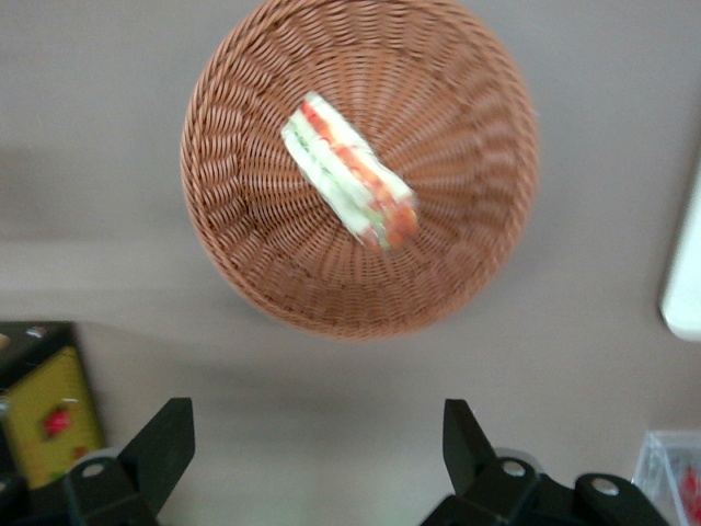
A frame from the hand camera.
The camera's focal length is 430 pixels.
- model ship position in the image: model ship not found
- sandwich position in the image: (x=347, y=172)
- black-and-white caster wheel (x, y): not visible
